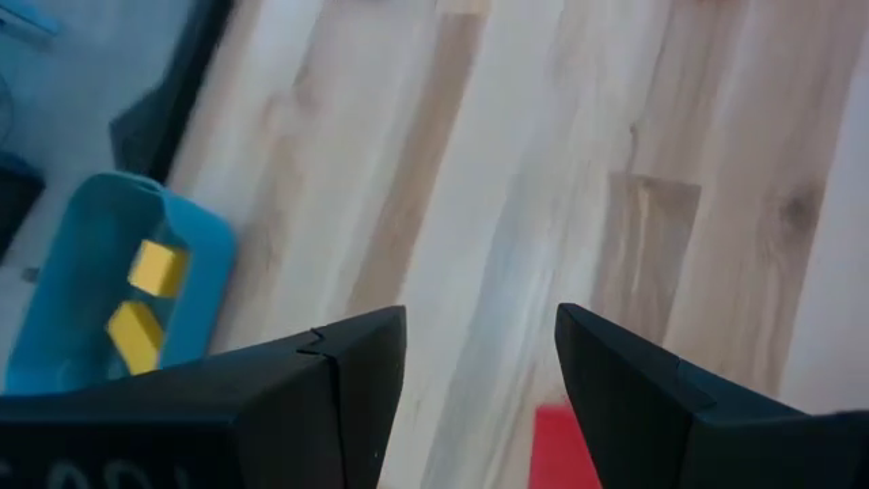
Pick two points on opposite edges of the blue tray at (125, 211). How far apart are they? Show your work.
Physical span: about 11.8 cm
Edges: (40, 273), (210, 334)
Span in the image = sqrt((210 - 40)^2 + (334 - 273)^2) = 181 px
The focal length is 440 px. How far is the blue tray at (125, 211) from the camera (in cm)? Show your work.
Depth = focal length * physical span / span in the image = 440 * 11.8 / 181 = 28.7 cm
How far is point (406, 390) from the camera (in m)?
0.23
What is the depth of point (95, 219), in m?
0.30
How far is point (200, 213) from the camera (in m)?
0.27
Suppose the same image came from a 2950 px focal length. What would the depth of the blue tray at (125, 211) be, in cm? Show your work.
Depth = focal length * physical span / span in the image = 2950 * 11.8 / 181 = 192.3 cm
